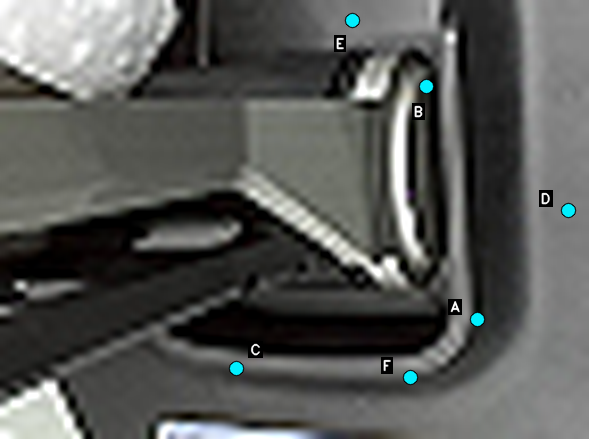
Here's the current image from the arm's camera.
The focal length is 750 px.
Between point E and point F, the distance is 0.22 m.
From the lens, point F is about 0.41 m away.
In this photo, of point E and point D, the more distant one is point E.
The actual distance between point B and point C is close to 0.20 m.
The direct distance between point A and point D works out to 0.07 m.
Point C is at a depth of 0.45 m.
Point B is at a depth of 0.35 m.
